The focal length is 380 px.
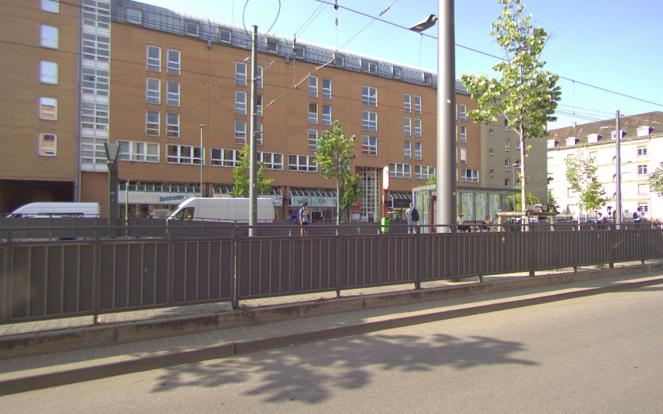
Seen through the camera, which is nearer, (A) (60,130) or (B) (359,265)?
(B) (359,265)

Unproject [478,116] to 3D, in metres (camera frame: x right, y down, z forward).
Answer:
(3.52, -2.08, 9.14)

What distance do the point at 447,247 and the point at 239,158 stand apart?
33035mm

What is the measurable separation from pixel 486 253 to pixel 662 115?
271 ft

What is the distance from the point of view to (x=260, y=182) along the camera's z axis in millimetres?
30763

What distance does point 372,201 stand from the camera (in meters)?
47.0

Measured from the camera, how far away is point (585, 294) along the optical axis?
686 centimetres

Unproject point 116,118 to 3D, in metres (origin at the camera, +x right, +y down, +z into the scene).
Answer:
(-18.15, -7.19, 32.06)

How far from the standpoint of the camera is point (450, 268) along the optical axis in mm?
6284

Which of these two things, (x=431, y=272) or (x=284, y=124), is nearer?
(x=431, y=272)

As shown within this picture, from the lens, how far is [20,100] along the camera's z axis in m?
29.1

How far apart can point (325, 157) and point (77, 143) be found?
79.3ft

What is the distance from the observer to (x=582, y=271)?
313 inches

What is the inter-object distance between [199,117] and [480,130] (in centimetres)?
3669

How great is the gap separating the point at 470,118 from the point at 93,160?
3212 centimetres

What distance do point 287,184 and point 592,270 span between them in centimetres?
3296

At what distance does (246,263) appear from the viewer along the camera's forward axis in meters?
4.63

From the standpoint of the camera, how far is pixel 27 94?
2930cm

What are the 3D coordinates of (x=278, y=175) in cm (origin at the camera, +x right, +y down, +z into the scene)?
(-539, -309, 3869)

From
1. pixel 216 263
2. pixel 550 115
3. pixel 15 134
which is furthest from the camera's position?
pixel 15 134

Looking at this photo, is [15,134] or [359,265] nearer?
[359,265]

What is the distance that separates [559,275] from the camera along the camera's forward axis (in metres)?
7.54

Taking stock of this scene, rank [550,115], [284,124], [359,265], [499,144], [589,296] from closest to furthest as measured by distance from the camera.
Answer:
[359,265], [589,296], [550,115], [284,124], [499,144]
